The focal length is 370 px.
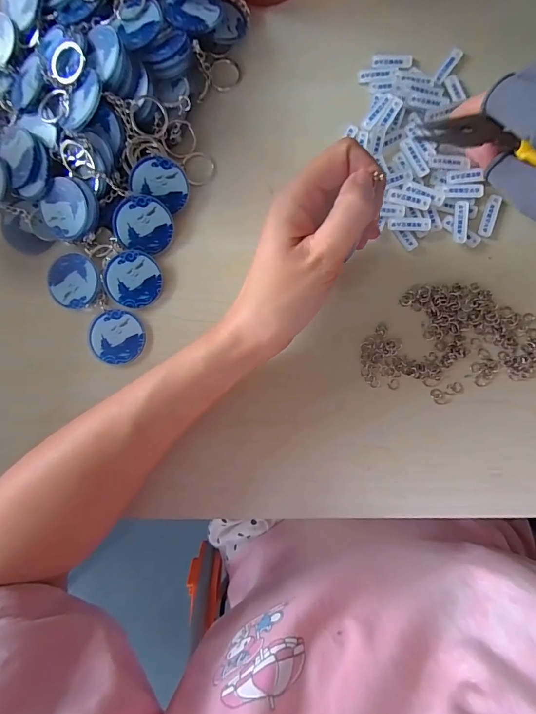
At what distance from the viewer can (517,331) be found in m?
0.256

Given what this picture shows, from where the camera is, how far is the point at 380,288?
0.861ft

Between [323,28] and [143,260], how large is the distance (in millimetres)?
219

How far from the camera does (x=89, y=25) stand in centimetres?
24.8

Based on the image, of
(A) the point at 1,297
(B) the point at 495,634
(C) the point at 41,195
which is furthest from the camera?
(A) the point at 1,297

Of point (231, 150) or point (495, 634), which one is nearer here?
point (495, 634)

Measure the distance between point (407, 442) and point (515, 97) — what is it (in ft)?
0.704

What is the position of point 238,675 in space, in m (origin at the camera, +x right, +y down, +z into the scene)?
(-0.016, 0.175, 0.202)

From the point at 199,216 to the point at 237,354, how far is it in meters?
0.124

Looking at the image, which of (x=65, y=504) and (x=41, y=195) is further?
(x=41, y=195)

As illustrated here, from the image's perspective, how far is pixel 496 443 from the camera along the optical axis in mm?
254

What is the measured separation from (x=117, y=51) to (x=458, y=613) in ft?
1.347

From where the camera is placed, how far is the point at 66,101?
244 mm

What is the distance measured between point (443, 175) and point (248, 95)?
15.6 cm

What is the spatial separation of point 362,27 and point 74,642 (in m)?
0.443

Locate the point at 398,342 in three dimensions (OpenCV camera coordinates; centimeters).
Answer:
(9.3, -1.1, 26.1)

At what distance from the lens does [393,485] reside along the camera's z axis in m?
0.260

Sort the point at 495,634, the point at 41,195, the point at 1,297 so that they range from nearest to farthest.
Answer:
the point at 495,634 < the point at 41,195 < the point at 1,297

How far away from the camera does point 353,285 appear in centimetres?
26.0

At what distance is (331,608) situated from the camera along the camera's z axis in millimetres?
232

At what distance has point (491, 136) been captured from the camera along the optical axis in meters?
0.225

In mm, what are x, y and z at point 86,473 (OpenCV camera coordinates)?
(-104, 67, 212)
